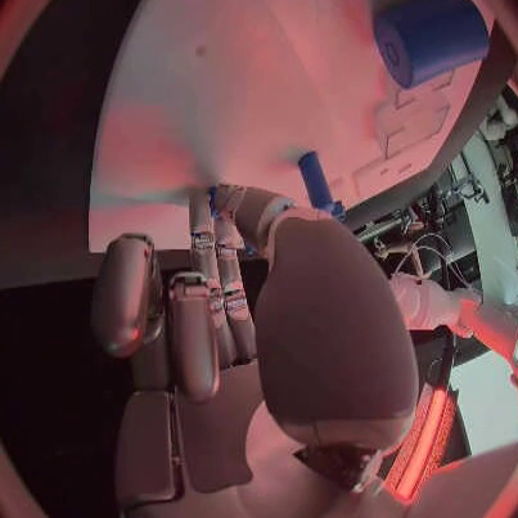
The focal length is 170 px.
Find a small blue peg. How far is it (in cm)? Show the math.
Position in the image: (318, 183)
Opposite edges: (307, 194), (328, 184)
Size in pixels = sqrt((328 - 307)^2 + (194 - 184)^2) = 23 px
True size: about 1.6 cm
Depth = focal length * true size / size in pixels = 170 * 1.6 / 23 = 11.8 cm
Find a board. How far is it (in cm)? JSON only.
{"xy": [267, 81], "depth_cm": 6.9}
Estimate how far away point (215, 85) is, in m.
0.062
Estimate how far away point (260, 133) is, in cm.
9.8
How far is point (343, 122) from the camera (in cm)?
10.9
